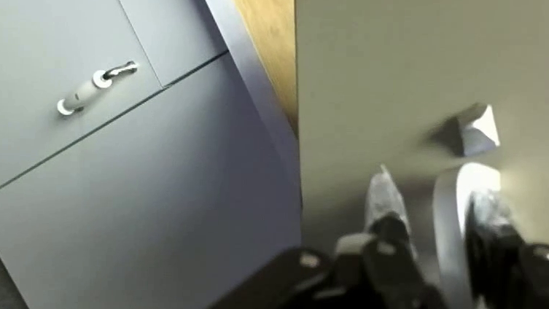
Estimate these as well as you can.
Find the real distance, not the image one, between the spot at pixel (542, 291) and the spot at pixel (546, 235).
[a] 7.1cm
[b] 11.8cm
[a]
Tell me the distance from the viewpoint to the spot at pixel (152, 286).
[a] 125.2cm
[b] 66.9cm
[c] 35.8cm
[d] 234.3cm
[b]
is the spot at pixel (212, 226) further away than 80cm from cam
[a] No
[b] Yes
[a]
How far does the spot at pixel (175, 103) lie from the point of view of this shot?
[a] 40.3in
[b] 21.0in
[b]
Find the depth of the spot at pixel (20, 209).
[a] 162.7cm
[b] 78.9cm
[b]
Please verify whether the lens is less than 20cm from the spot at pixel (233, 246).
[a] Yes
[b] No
[b]
